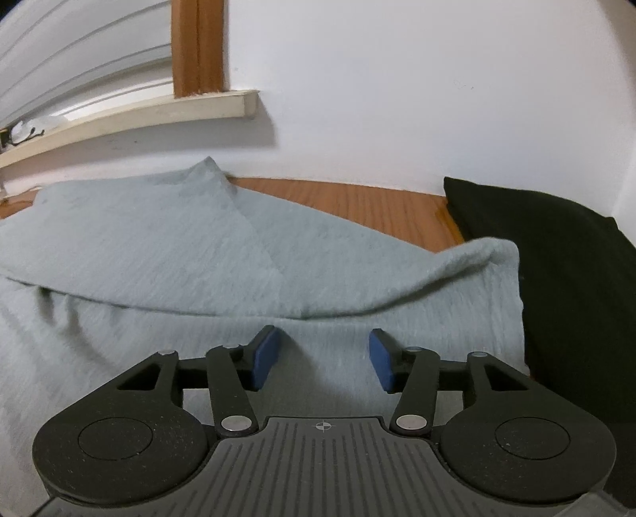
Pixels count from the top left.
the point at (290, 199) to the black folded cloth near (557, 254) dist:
285 mm
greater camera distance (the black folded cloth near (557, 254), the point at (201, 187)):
the point at (201, 187)
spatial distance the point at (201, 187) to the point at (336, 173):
160 mm
